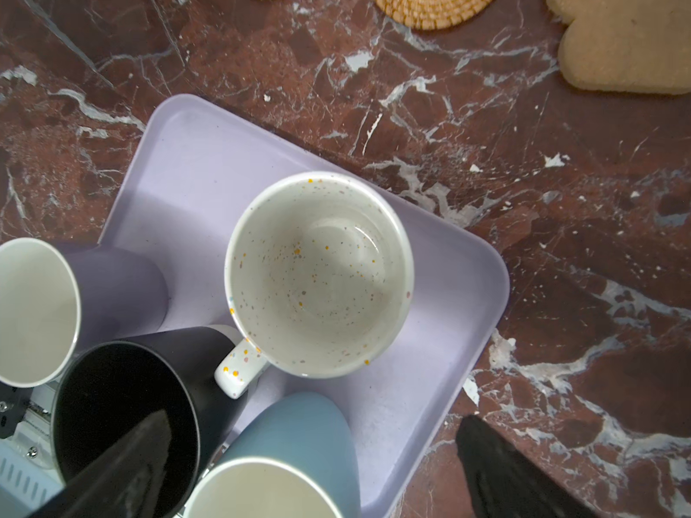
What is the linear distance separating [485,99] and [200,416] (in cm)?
26.4

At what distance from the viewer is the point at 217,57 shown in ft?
0.80

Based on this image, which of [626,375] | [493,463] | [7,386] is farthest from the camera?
[7,386]

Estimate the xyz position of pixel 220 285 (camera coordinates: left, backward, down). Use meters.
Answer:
(0.107, -0.236, 0.021)

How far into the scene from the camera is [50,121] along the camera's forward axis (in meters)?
0.26

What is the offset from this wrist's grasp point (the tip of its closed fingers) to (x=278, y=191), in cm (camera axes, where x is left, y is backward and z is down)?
(1.8, -4.2, -8.1)

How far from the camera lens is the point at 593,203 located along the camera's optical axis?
221 millimetres

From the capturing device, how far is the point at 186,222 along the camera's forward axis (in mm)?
240

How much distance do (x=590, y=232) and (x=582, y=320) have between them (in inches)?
2.20

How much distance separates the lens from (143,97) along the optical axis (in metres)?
0.25

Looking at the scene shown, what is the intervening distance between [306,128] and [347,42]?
0.07 meters

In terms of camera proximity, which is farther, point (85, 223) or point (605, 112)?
point (85, 223)

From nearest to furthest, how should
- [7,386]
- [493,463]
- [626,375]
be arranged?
[493,463], [626,375], [7,386]

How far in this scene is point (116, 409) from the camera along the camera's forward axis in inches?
6.54

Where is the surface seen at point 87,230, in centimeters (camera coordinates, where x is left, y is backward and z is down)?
(24.8, -25.1, -2.6)

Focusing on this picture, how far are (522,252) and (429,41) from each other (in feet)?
0.53

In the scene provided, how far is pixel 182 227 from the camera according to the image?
0.788ft

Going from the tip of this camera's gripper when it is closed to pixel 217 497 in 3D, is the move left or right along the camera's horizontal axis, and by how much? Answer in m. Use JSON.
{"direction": "left", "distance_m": 0.053}

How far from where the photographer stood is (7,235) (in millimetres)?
257

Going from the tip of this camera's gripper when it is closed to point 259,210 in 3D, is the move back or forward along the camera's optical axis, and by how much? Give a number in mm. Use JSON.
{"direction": "forward", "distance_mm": 47}

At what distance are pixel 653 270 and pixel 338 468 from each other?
23.2 centimetres

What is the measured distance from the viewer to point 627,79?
0.706 ft

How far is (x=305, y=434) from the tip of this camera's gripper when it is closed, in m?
0.07

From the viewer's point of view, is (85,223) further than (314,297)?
Yes

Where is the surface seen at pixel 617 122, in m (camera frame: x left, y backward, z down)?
(-0.179, -0.221, -0.085)

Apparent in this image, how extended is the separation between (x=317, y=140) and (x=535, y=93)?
15.7 cm

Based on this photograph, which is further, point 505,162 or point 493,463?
point 505,162
